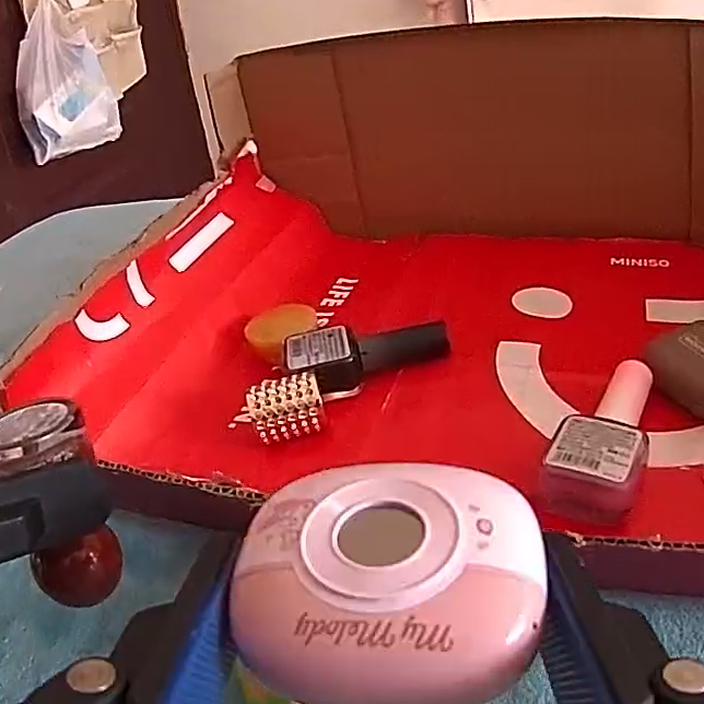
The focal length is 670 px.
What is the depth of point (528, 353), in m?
0.30
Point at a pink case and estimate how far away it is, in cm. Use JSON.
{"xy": [435, 633], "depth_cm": 8.7}
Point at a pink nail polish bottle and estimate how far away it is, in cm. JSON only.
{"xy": [593, 466], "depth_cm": 21.6}
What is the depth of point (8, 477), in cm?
12.9
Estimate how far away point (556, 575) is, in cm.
9.8
